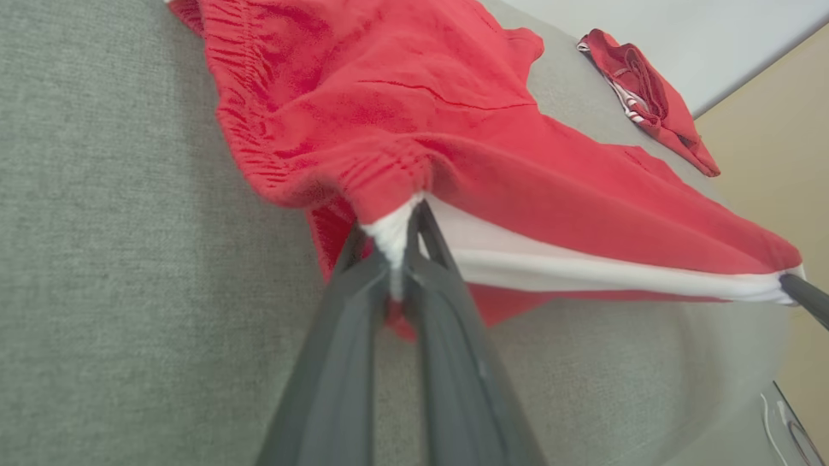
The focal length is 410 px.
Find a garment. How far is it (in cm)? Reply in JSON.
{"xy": [656, 110], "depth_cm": 46.6}
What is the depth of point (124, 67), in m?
0.156
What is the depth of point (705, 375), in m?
0.276
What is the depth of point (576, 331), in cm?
22.3
